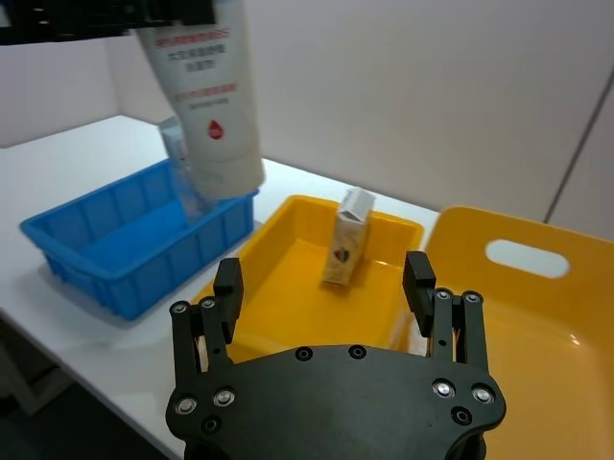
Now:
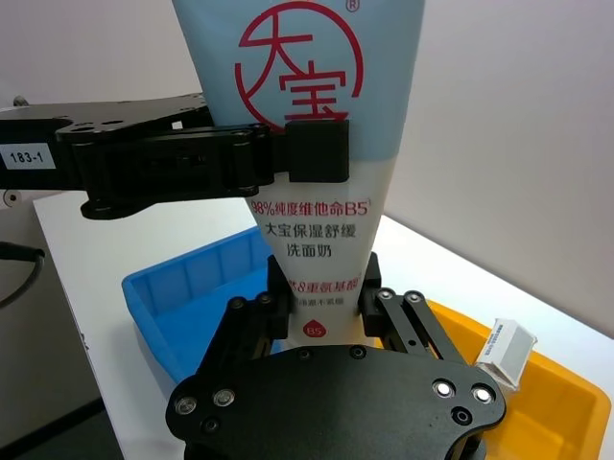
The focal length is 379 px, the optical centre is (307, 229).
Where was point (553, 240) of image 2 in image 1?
[385, 146]
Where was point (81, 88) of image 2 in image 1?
out of view
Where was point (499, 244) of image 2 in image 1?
[350, 159]
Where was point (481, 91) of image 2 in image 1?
[316, 34]
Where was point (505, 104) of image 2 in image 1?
[335, 43]
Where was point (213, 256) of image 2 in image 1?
[108, 197]
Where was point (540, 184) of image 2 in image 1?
[370, 103]
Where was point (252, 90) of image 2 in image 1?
out of view
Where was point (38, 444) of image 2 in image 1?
out of view
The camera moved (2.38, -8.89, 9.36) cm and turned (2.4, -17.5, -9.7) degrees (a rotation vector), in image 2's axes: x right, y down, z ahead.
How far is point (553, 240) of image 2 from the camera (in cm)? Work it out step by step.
Same point in image 1: (385, 146)
Lens distortion: small
Without the rotation = (385, 146) rotated by (-2.4, 17.5, 9.7) degrees = (530, 180)
Disparity in y = 180 − 240 = -60 px
Pixels from centre = 180 − 229 = -49 px
Depth = (focal length × move down − pixels from centre × move ahead) ÷ disparity = (379 × (-8.89) − (-49) × 9.36) ÷ (-60) = (-3369.31 − (-458.64)) ÷ (-60) = -2910.67 ÷ (-60) = 48.5 cm
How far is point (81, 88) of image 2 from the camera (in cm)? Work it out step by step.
Same point in image 1: out of view, so can't triangulate
Depth ≈ 74.0 cm
